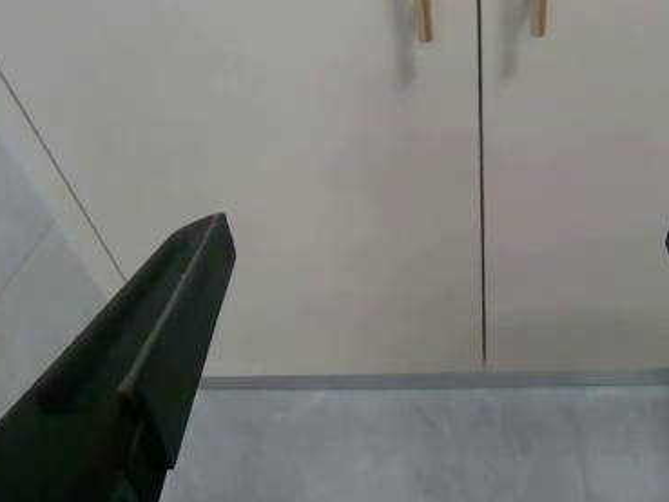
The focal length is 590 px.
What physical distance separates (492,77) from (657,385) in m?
0.563

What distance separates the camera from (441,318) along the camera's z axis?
657 millimetres

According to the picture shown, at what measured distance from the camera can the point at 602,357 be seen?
2.223ft

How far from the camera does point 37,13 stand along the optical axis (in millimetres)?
468

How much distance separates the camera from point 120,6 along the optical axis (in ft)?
1.484

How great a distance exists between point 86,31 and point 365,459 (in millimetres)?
593

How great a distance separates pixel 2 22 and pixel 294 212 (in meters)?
0.268

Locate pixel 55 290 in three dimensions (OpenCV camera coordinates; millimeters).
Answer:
(-276, 40, 629)

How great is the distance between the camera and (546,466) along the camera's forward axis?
0.734 meters

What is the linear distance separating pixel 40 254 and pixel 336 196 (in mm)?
294

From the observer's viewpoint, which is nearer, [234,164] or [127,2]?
[127,2]

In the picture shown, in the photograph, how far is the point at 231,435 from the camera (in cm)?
85.3

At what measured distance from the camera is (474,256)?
58.4 cm

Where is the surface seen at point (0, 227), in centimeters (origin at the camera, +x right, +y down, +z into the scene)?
(-29.3, -2.1, 56.5)

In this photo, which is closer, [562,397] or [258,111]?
[258,111]

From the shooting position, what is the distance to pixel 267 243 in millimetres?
607

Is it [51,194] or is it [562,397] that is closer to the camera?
[51,194]

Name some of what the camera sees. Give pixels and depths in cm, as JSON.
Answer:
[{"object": "gold bar handles", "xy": [423, 6], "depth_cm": 40.5}]
